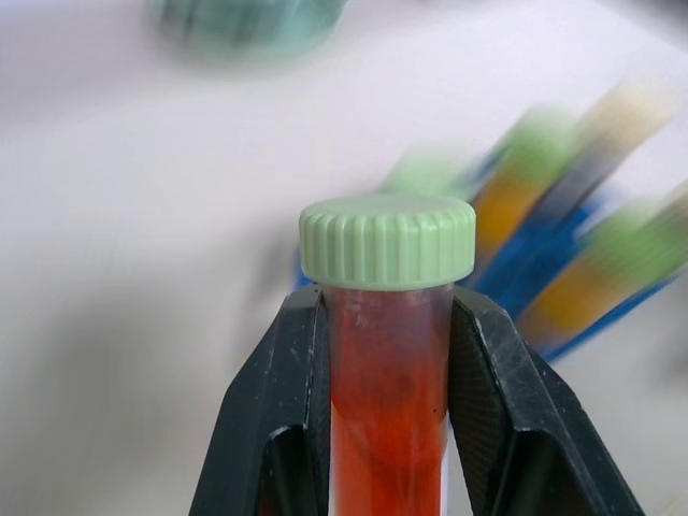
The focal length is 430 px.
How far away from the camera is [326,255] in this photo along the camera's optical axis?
76mm

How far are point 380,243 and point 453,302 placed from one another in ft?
0.072

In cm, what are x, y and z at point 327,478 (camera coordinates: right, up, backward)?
(-0.3, -3.5, -6.8)

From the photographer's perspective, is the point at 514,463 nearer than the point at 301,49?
Yes

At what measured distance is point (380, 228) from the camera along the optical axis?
7.1cm

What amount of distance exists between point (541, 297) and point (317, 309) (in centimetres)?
16.8

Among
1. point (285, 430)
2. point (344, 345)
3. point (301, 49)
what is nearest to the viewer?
point (285, 430)

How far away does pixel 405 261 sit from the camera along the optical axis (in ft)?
0.234

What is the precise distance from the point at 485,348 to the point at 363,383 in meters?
0.024

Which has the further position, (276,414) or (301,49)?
(301,49)

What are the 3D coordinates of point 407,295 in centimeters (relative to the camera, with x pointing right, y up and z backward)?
(1.1, -0.6, -7.4)

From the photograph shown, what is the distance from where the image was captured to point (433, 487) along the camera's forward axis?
8.8cm

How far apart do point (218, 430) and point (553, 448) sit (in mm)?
46

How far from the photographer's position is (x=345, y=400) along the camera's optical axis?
8.3 centimetres

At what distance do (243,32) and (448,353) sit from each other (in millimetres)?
421

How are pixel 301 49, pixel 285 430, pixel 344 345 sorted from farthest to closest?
pixel 301 49 → pixel 344 345 → pixel 285 430

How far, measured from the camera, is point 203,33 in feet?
1.312

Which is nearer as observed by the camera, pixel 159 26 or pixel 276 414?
pixel 276 414

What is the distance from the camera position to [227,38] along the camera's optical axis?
15.71 inches

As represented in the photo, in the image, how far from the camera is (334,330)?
0.082 m

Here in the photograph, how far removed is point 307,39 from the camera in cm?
41.8

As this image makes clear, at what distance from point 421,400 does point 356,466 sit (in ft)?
0.067

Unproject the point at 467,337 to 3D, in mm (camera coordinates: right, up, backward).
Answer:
(22, -13, -74)
